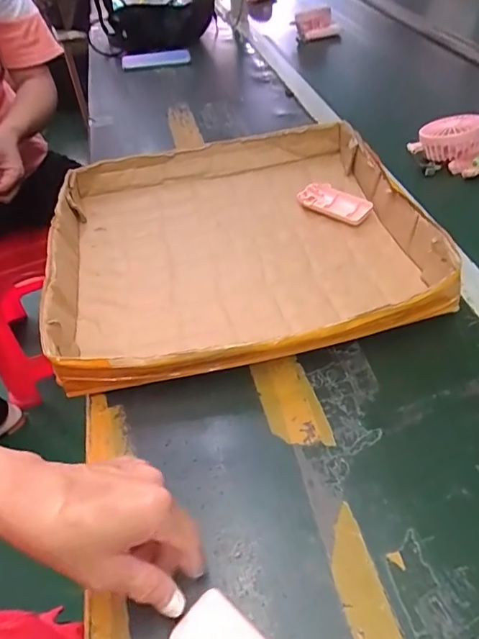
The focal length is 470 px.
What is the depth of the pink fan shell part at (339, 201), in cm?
62.2
